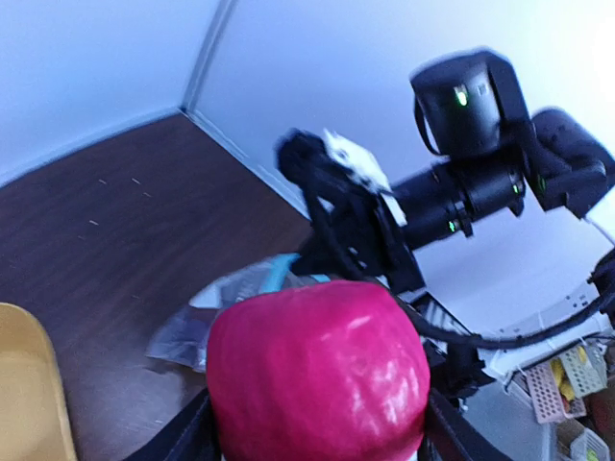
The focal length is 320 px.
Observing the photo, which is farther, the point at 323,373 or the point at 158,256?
the point at 158,256

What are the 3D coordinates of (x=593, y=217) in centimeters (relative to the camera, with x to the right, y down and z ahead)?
(22.6, -1.8, 19.6)

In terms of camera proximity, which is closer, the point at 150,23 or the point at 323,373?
the point at 323,373

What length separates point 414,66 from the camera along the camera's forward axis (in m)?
0.47

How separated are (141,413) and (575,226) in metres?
0.74

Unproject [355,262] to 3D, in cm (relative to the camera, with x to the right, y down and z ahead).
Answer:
(3.1, 1.8, 25.7)

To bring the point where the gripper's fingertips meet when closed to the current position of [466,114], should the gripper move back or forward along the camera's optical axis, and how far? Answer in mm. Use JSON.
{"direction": "forward", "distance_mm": 86}

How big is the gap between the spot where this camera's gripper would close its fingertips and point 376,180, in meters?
0.15

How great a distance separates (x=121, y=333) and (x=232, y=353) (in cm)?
35.0

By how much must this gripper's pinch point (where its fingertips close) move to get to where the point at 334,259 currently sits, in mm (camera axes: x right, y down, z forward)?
(14, -37, 166)

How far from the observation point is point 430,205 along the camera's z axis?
0.22 meters

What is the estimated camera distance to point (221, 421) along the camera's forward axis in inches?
2.82

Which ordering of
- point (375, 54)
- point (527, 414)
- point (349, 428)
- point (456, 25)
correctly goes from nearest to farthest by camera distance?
1. point (349, 428)
2. point (456, 25)
3. point (375, 54)
4. point (527, 414)

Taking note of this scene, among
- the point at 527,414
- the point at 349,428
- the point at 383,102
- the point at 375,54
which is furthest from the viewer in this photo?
the point at 527,414

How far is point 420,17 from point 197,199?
1.592ft

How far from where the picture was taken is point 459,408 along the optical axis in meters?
0.52

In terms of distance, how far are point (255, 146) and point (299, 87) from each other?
0.562 ft

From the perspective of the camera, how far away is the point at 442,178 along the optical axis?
0.737ft

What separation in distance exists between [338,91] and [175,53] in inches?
13.35

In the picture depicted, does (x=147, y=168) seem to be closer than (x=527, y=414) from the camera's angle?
Yes

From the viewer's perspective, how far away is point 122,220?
1.391ft

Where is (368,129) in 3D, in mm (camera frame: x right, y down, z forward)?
(97, -203, 564)

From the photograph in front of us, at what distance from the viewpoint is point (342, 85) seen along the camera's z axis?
1.776 feet

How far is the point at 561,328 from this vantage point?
0.33 metres

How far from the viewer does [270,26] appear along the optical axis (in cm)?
53.0

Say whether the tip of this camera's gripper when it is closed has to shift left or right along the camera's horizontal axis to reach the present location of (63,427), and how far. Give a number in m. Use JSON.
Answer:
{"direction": "left", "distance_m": 0.252}

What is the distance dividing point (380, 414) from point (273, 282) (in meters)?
0.20
